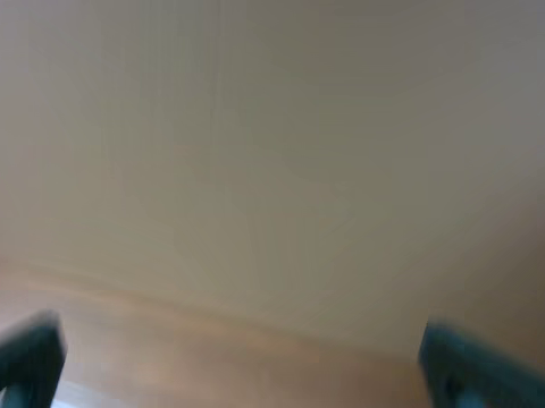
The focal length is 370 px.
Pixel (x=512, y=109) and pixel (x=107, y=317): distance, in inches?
26 inches
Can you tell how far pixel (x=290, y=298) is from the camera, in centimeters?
61 centimeters
